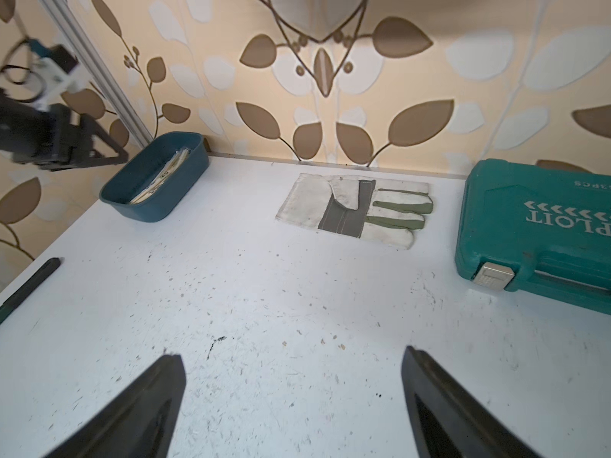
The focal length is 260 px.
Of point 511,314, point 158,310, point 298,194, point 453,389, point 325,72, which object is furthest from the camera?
point 298,194

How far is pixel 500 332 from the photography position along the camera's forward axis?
0.33 meters

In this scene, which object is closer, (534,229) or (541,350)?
(541,350)

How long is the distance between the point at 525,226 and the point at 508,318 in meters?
0.11

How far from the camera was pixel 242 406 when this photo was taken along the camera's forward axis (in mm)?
310

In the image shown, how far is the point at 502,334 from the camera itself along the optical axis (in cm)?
32.2

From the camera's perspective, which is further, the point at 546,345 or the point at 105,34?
the point at 105,34

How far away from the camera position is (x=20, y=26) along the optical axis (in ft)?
1.63

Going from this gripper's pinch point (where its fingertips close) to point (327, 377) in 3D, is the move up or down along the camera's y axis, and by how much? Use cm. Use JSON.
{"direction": "down", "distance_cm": 11.9}

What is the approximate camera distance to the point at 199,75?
528 mm

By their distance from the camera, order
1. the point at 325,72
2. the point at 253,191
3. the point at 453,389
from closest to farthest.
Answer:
the point at 453,389 < the point at 325,72 < the point at 253,191

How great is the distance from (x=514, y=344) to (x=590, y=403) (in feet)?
0.22

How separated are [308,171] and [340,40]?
0.745 ft

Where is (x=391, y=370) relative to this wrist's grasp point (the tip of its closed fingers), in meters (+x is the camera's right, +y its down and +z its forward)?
(0.107, 0.106, 0.219)

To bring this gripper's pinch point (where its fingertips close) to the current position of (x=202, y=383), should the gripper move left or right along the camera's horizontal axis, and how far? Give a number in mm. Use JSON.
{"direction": "left", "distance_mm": 130}

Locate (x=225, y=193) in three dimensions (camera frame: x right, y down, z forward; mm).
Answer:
(-183, -76, 570)

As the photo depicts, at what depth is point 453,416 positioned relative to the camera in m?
0.08

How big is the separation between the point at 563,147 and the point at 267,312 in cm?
49.8

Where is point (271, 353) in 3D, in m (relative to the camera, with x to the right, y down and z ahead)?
(-0.047, 0.156, 0.344)

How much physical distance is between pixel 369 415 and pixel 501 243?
246mm

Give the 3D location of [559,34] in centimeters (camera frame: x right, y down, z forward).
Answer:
(30.7, -22.1, 33.2)

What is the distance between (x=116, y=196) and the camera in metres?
0.60

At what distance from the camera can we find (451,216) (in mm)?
430

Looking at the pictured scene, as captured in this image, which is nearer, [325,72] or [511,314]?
[511,314]

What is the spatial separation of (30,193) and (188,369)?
0.61m

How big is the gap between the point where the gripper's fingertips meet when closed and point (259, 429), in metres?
0.26

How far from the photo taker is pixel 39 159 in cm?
30.2
